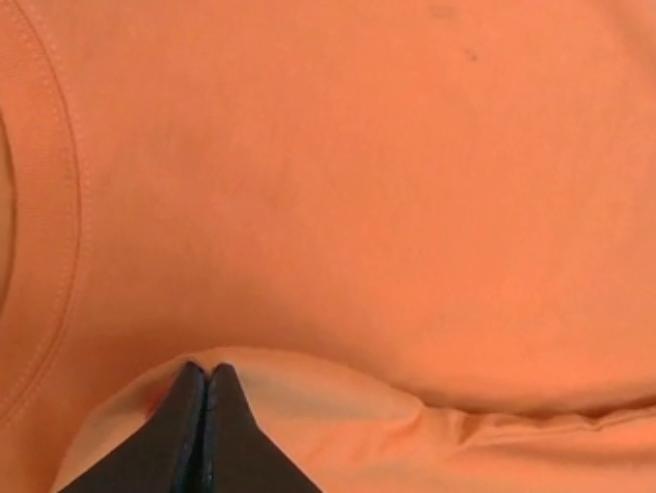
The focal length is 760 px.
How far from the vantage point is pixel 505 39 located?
31.4 centimetres

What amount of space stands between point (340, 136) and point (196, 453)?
0.202 metres

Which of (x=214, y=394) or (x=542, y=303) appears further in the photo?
(x=542, y=303)

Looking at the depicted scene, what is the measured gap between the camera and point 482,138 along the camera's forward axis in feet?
1.043

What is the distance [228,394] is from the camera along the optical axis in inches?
4.68

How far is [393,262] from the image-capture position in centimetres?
30.9

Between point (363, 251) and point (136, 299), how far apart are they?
9.2 cm

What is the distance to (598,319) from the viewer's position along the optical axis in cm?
36.8

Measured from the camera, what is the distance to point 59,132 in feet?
0.790

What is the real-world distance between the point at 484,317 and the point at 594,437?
0.315ft

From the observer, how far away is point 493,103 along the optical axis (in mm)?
317

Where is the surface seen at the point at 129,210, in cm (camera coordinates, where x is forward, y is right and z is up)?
(25.6, -6.8, 1.2)

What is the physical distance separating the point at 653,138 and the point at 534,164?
6.7 centimetres

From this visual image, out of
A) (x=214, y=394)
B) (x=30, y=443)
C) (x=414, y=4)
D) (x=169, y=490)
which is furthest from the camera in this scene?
(x=414, y=4)

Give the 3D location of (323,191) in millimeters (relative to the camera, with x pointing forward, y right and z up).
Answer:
(289, -2, 21)

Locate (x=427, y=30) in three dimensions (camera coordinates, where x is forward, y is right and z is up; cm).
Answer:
(29.7, 3.7, 8.1)

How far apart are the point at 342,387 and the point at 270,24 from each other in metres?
0.139

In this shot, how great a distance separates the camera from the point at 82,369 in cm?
25.7

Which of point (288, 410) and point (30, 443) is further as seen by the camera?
point (288, 410)

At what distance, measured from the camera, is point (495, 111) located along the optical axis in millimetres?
318

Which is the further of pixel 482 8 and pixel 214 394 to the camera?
pixel 482 8

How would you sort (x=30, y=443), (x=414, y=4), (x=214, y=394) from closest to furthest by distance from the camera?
1. (x=214, y=394)
2. (x=30, y=443)
3. (x=414, y=4)

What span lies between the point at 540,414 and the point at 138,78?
239 millimetres
